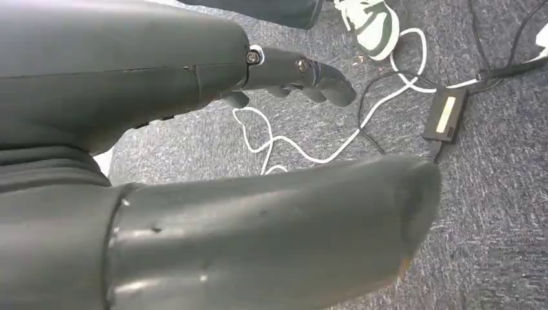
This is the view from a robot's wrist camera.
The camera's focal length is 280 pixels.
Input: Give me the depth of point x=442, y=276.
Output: around 460 mm
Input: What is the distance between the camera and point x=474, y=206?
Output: around 456 mm
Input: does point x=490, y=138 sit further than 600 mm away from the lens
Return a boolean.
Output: false
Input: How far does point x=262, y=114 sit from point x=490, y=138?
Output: around 558 mm
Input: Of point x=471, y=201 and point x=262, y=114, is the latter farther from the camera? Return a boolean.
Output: true
